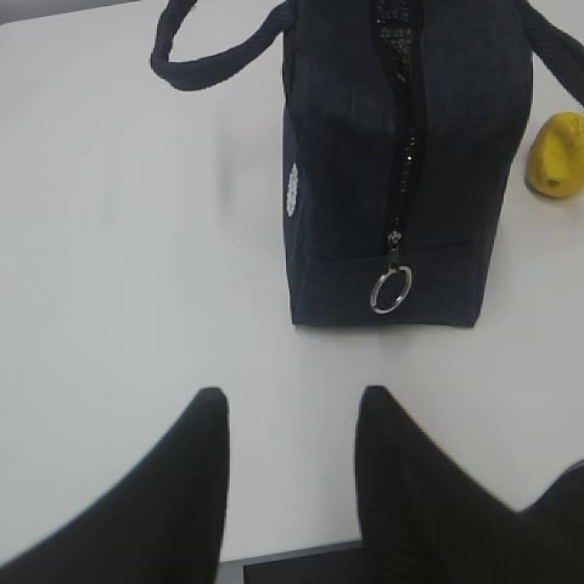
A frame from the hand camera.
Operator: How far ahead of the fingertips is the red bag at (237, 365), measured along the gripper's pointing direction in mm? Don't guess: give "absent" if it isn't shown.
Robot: absent
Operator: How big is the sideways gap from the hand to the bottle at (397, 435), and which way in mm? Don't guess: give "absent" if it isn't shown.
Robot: absent
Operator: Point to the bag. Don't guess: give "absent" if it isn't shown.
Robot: (406, 157)
